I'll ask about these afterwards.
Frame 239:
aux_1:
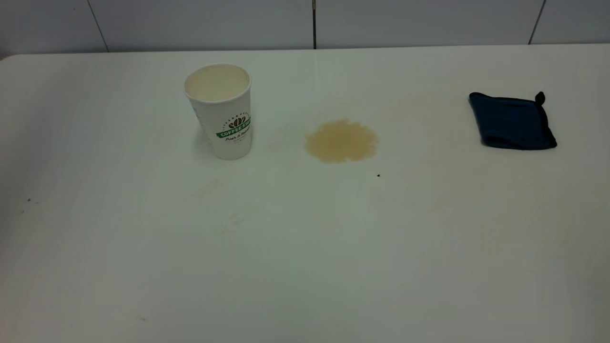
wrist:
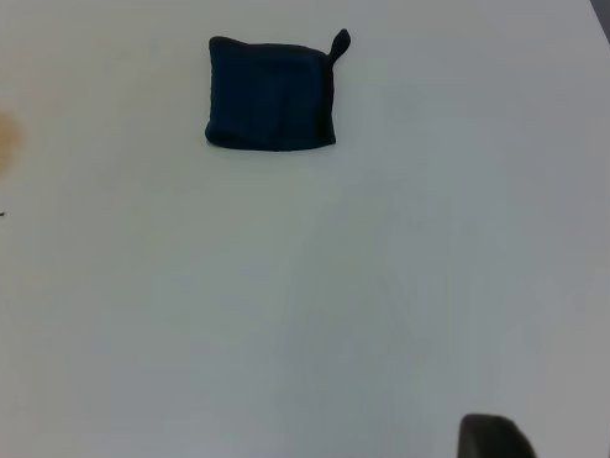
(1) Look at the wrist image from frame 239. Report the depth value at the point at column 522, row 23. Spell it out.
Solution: seventy-one centimetres
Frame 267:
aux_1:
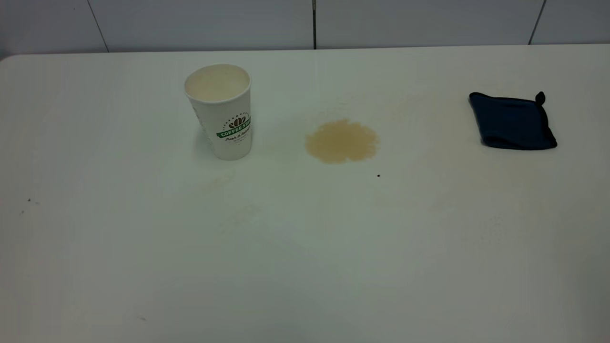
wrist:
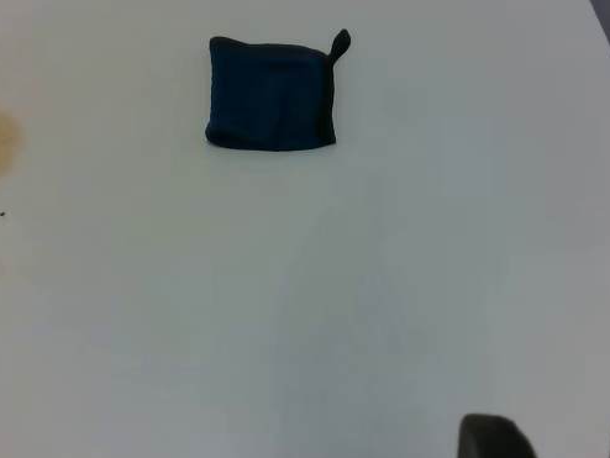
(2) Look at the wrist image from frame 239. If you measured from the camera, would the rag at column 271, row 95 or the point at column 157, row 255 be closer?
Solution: the point at column 157, row 255
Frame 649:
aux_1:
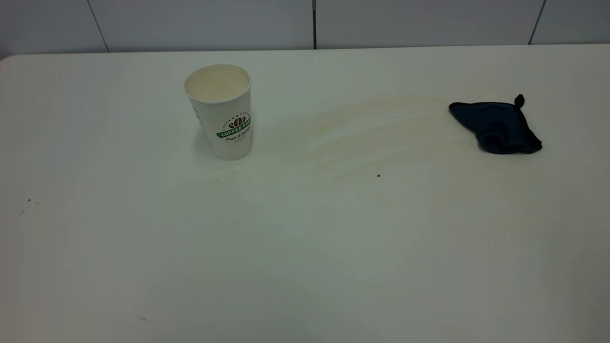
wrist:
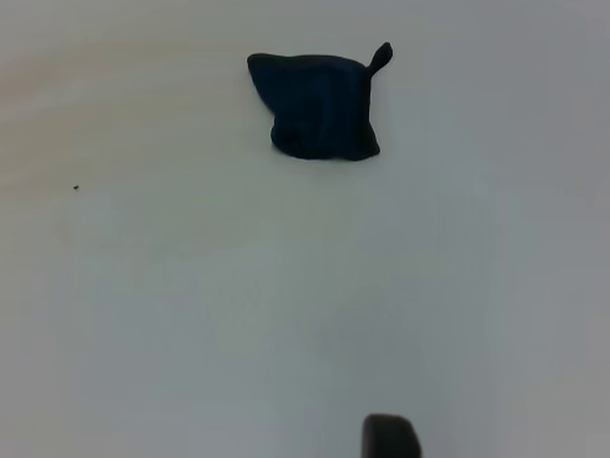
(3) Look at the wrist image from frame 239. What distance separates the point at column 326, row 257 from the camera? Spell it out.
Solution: fifty-six centimetres
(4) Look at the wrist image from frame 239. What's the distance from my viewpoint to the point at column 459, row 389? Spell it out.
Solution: fifty centimetres
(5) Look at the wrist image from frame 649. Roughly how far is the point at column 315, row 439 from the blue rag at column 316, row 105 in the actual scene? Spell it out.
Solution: twenty-eight centimetres
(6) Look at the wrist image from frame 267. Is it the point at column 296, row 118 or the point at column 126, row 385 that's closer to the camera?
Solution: the point at column 126, row 385
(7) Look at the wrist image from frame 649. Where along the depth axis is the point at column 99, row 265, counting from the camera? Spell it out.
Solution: fifty-four centimetres
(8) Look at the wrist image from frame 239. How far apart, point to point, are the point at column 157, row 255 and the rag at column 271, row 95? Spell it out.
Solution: eighteen centimetres
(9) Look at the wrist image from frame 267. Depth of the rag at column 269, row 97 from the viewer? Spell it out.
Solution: sixty-four centimetres
